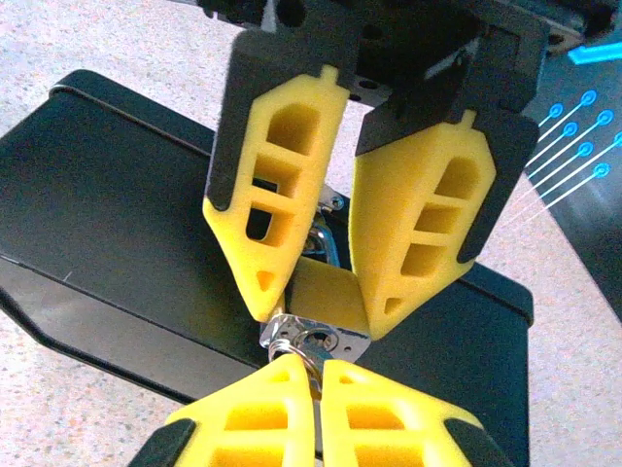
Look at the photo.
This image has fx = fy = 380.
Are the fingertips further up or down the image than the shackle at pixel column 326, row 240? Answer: down
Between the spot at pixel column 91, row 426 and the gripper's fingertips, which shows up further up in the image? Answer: the gripper's fingertips
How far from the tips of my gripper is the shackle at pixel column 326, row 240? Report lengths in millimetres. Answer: around 68 millimetres
